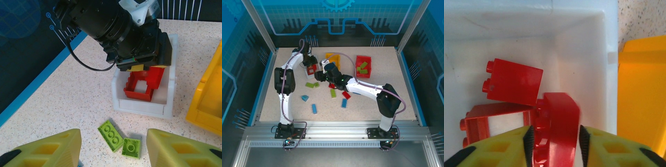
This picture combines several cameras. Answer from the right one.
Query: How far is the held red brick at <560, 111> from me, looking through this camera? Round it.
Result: Approximately 9cm.
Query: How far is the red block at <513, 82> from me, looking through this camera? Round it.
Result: Approximately 11cm.
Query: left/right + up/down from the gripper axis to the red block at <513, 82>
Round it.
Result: 3cm to the left and 2cm up to line up with the red block at <513, 82>.
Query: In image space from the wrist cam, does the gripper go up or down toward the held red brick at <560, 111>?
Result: That's a move up.
